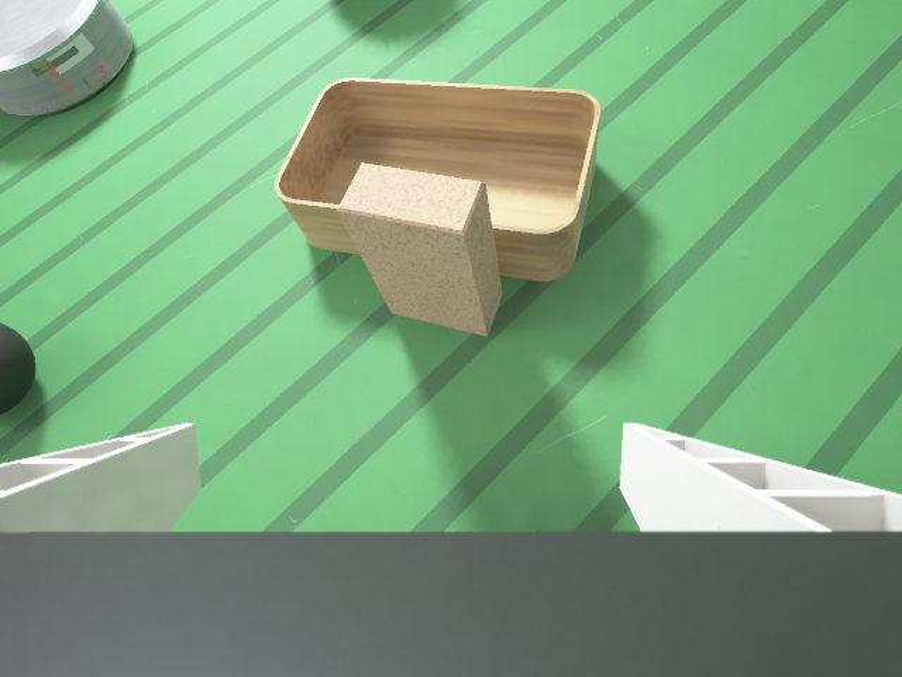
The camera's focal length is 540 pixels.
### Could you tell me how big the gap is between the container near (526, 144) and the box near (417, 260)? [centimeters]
0.6

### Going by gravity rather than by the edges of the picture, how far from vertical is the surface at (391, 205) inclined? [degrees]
90

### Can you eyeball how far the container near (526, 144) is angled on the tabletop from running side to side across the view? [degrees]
16

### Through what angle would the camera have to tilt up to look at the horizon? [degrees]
62

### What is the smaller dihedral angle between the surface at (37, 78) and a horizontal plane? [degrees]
90

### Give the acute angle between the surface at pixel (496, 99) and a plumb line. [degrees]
0

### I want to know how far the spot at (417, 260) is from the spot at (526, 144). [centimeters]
10.0

